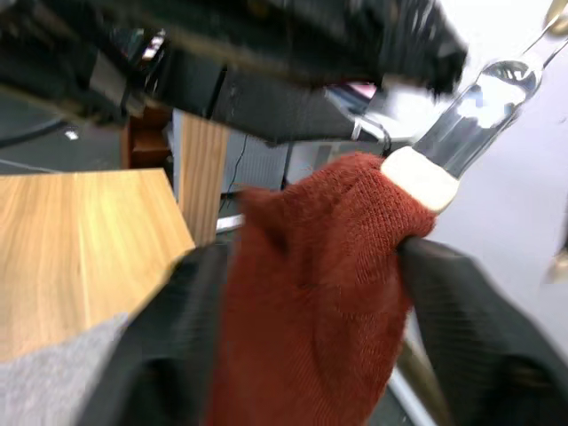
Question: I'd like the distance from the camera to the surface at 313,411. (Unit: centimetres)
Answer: 11.6 centimetres

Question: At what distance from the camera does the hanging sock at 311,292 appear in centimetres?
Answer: 10.6 centimetres

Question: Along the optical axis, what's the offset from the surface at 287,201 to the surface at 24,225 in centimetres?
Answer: 21.5 centimetres

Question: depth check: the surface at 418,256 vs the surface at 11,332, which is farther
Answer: the surface at 11,332

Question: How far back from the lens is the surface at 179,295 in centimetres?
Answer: 7.0 centimetres

